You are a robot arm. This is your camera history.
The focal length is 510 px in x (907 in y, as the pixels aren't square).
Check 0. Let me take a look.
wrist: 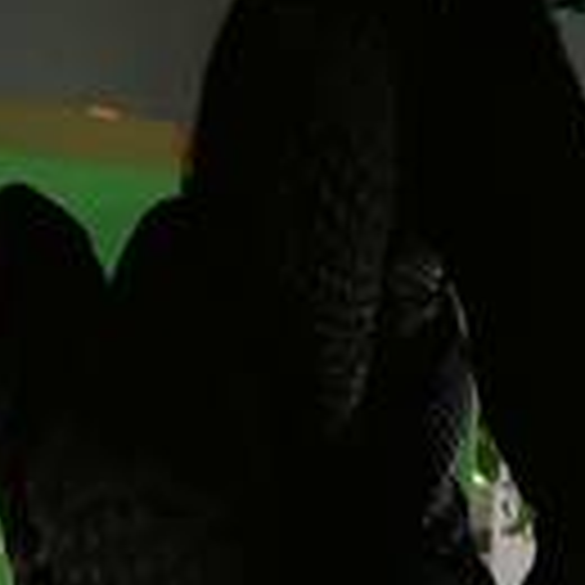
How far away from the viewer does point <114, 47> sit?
about 22.8cm
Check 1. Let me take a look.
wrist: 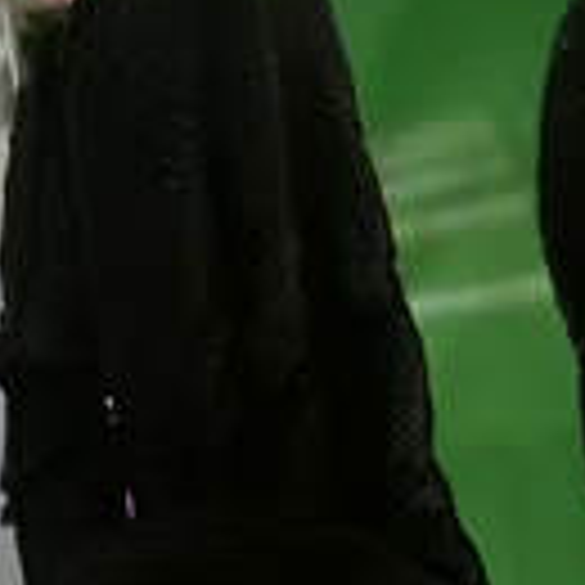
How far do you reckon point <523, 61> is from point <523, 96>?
about 4.2cm
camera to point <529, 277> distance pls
about 116.7cm
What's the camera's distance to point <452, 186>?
about 116.3cm
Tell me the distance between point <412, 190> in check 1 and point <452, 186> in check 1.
about 8.6cm
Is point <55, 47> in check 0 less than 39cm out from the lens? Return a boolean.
true
